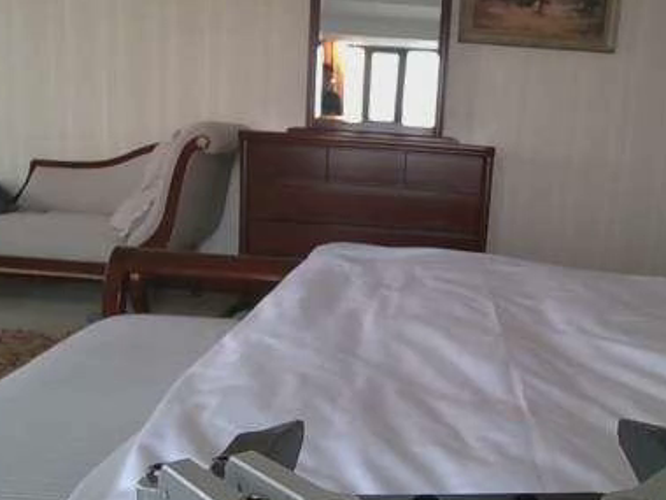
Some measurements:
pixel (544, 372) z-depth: 0.88 meters.
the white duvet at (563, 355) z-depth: 0.98 meters.
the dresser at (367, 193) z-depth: 3.18 meters.
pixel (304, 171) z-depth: 3.20 meters.
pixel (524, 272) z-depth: 1.50 meters.
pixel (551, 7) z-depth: 3.38 meters.
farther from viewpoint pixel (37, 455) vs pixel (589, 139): Pixel (589, 139).
